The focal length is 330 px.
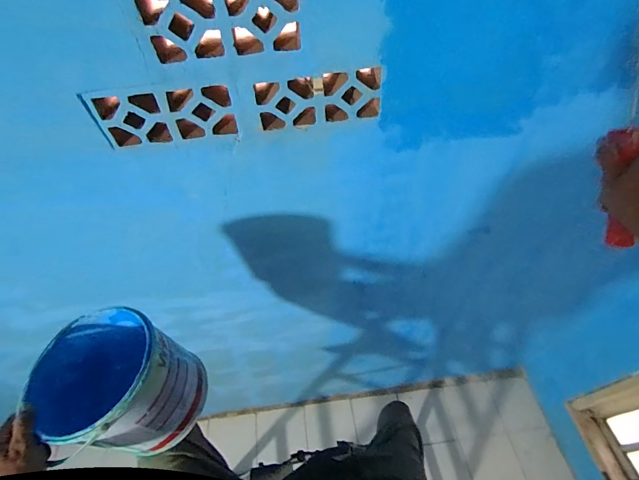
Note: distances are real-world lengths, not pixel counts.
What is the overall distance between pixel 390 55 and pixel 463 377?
2222 mm

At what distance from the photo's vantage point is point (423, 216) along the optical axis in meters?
0.877

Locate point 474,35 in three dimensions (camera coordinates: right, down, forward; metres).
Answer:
(0.262, -0.344, 0.551)

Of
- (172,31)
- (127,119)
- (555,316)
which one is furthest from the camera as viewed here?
(555,316)

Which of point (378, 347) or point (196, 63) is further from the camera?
point (378, 347)

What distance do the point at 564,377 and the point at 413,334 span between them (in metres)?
1.134

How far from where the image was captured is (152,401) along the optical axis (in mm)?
469

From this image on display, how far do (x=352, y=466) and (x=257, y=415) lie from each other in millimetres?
1833

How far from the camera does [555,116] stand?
0.685 metres

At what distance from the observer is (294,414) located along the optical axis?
2.293m

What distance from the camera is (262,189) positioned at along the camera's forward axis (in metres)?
0.734

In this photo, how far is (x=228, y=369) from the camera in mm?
1504

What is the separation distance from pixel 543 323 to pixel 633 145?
6.485 ft

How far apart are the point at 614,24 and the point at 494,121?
0.708 ft

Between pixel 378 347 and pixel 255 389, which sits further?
pixel 255 389

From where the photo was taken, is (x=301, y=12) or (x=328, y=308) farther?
(x=328, y=308)

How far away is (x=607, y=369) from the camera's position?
68.67 inches

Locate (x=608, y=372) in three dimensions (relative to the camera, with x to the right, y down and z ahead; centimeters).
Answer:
(154.3, 70.8, 174.5)

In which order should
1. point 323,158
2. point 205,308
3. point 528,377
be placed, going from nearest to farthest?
point 323,158 → point 205,308 → point 528,377

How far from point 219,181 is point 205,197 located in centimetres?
5.6

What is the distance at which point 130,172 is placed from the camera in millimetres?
673

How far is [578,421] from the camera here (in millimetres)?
1903

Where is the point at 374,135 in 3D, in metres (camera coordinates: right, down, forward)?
(0.108, -0.208, 0.648)
